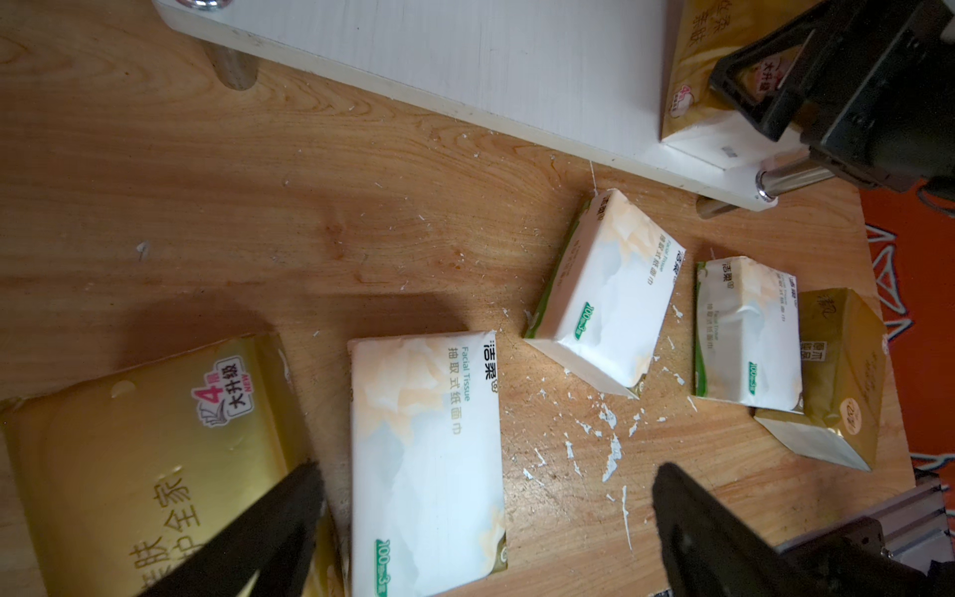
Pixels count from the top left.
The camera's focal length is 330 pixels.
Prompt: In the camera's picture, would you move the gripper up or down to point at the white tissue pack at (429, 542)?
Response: down

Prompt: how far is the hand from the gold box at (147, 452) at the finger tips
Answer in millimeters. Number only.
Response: 136

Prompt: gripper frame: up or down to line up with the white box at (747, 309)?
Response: down

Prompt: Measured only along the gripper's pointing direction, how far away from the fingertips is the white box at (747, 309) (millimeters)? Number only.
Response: 207

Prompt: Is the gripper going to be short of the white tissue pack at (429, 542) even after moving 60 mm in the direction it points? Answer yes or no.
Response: No

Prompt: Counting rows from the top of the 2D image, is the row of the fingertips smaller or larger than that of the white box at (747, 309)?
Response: Larger

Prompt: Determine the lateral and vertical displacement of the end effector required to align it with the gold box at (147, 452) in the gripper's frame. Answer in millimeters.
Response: left by 131, then down by 24

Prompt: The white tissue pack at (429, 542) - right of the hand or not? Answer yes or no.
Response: No

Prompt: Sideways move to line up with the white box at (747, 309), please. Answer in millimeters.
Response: right by 247

